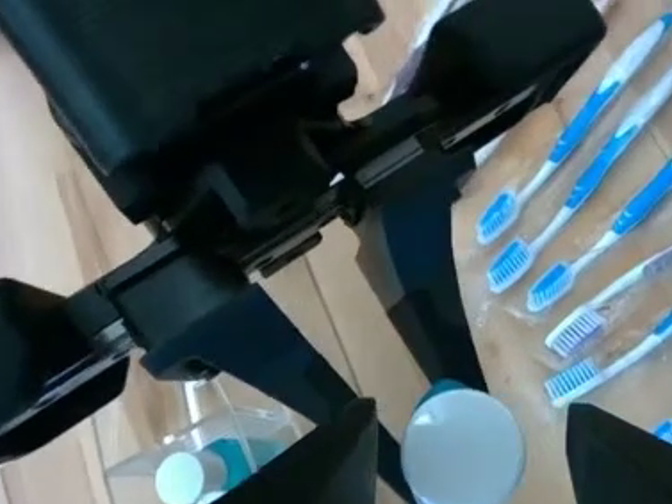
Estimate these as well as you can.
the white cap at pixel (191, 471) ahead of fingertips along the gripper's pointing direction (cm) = 10
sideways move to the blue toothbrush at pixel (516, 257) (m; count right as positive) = 0.04
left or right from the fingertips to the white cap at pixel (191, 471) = left
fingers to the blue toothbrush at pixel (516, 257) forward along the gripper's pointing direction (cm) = 22
